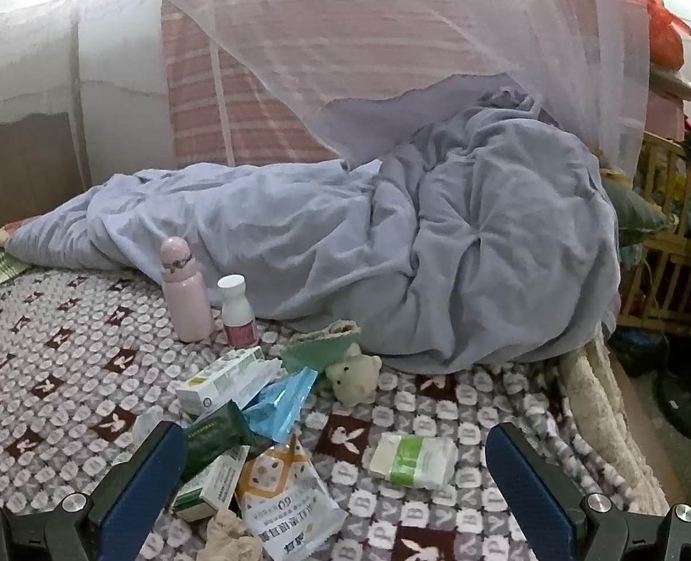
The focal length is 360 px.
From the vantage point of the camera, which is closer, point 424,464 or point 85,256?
point 424,464

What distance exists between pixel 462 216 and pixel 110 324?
65.6 cm

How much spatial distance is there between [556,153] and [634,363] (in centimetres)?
96.7

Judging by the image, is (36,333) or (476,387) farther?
(36,333)

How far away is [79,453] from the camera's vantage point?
0.966 ft

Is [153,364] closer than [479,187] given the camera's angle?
No

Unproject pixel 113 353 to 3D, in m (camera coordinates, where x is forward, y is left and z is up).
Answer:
(0.508, 0.394, -0.114)

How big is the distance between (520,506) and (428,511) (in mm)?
214

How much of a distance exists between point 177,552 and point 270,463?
0.12m

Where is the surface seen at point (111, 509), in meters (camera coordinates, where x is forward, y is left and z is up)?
(0.057, 0.054, -0.051)

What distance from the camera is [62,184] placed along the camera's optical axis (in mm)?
1404

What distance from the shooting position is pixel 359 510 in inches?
10.30

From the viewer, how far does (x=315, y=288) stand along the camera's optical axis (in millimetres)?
460

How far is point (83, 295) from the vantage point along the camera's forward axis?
742 mm

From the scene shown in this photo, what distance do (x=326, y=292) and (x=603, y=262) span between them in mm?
334

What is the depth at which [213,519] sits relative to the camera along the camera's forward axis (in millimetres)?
220

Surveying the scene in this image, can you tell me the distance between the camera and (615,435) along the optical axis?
242 mm

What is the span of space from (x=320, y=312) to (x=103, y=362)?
1.227 feet

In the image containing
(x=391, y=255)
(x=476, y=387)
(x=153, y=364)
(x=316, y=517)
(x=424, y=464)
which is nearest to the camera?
(x=316, y=517)

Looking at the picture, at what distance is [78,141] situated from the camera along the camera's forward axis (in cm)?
150.0

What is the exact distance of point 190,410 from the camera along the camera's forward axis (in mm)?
368

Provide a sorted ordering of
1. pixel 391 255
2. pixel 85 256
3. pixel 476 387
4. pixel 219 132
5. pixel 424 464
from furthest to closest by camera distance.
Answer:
1. pixel 219 132
2. pixel 85 256
3. pixel 391 255
4. pixel 476 387
5. pixel 424 464

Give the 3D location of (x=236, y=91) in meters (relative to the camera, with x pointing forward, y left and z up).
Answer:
(1.422, 0.478, 0.875)
